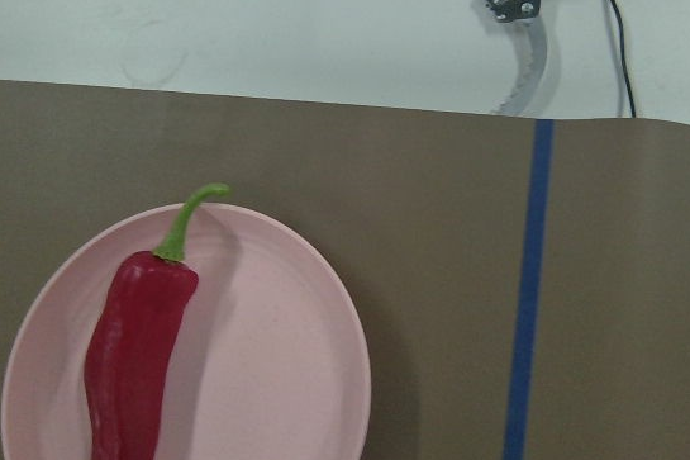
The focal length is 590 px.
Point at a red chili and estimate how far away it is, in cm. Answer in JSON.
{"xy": [133, 370], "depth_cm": 30.5}
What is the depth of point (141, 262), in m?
0.31
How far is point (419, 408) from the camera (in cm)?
30.8
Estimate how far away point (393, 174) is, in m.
0.34
